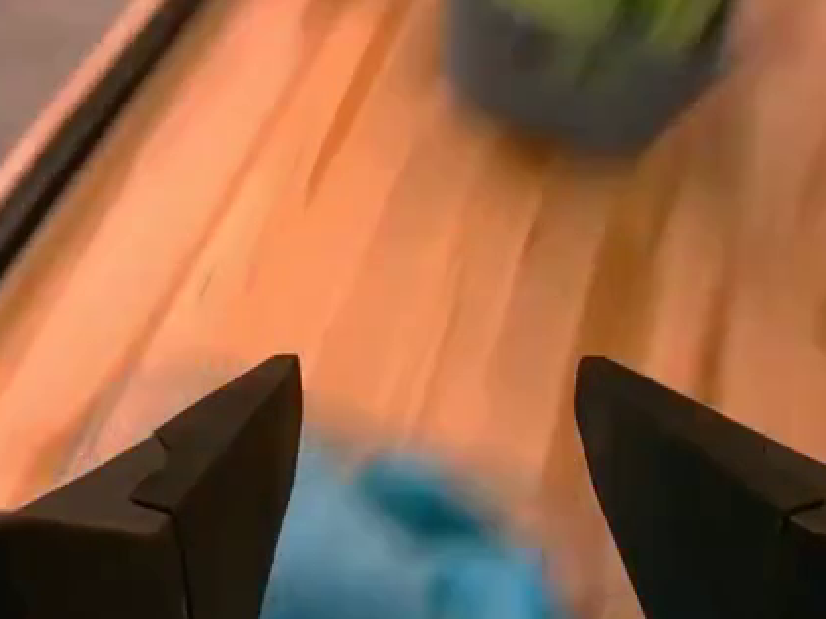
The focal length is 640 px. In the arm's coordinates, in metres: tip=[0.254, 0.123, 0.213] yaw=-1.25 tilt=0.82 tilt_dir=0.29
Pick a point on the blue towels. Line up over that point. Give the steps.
Blue towels: at (405, 547)
Going straight down, the gripper lands at: (398, 530)
Offset right in the image ≈ -0.002 m
Offset up in the image ≈ -0.014 m
Image right, in the arm's axes = (cos(yaw), sin(yaw)) = (cos(-1.25), sin(-1.25)) = (0.315, -0.949)
Image up, in the arm's axes = (-sin(yaw), cos(yaw)) = (0.949, 0.315)
Move = offset right * image right + offset up * image up = -0.002 * (0.315, -0.949) + (-0.014) * (0.949, 0.315) = (-0.014, -0.003) m
Target = tip + move = (0.254, 0.123) + (-0.014, -0.003) = (0.240, 0.120) m
Length of the move = sqrt((-0.014)^2 + (-0.003)^2) = 0.014 m
Lined up already (within 0.02 m)? 0.014 < 0.02, so yes
